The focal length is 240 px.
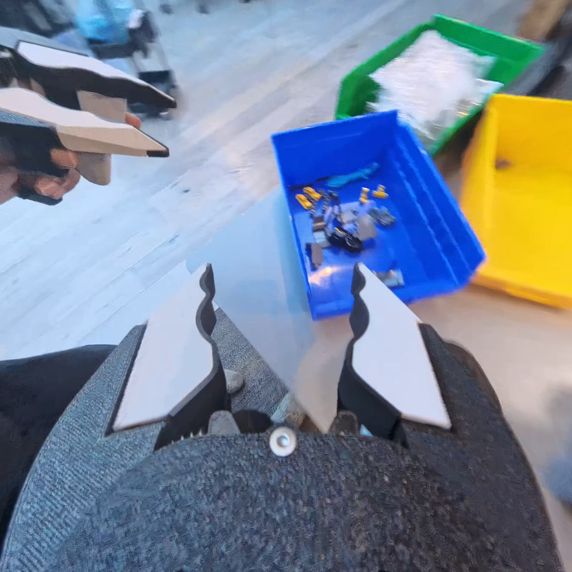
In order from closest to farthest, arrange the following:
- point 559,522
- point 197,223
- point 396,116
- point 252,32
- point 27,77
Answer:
point 27,77 → point 559,522 → point 396,116 → point 197,223 → point 252,32

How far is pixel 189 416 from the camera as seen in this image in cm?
6.4

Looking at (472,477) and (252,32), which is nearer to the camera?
(472,477)

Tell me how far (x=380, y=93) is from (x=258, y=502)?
59.8 centimetres

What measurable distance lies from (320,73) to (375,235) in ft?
6.493

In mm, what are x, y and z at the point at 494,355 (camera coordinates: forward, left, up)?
(328, -285, -96)

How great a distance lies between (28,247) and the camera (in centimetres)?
134.2

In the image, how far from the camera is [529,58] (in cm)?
42.3

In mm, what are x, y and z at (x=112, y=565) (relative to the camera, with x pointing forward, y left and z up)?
(37, 27, -43)

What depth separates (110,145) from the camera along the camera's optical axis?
17.5 centimetres

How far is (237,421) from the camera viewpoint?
577 millimetres

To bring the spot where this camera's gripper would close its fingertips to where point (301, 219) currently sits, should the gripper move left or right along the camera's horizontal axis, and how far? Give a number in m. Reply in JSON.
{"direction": "right", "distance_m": 0.029}

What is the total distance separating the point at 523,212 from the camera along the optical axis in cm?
40.7

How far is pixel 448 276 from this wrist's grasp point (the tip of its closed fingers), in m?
0.289

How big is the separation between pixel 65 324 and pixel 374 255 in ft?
4.689

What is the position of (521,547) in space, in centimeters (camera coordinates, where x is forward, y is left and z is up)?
(4.1, -4.0, -4.5)

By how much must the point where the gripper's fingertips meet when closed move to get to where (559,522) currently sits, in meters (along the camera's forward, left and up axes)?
(0.106, -0.295, -0.270)

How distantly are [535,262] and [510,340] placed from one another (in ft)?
0.463

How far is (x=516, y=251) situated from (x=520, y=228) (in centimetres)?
4.8

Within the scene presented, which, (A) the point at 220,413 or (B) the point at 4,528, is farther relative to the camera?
(B) the point at 4,528

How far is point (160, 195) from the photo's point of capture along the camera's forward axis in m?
1.408

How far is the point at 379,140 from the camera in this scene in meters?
0.420

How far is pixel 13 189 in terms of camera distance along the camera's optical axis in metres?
0.210

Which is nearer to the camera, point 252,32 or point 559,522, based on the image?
point 559,522

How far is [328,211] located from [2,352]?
1613 millimetres

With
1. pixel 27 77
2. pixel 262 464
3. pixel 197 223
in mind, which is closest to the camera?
pixel 262 464

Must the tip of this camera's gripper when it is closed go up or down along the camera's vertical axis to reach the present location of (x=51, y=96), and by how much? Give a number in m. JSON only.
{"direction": "up", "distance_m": 0.140}
